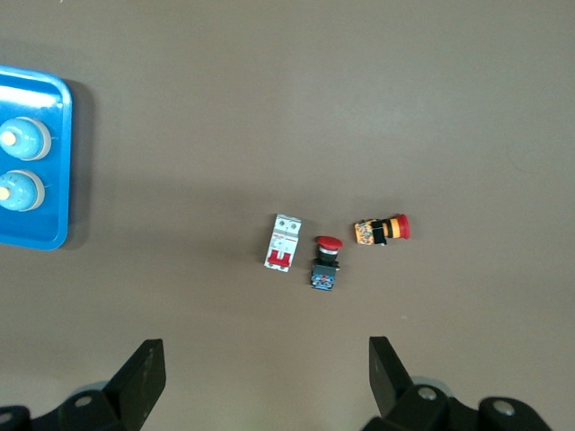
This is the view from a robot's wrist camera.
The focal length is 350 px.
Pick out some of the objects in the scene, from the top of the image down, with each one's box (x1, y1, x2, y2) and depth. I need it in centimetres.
- blue plastic tray: [0, 65, 73, 251], 51.8 cm
- blue bottle: [0, 117, 51, 161], 49.6 cm
- blue bottle: [0, 171, 45, 212], 51.3 cm
- white circuit breaker: [265, 214, 301, 272], 48.2 cm

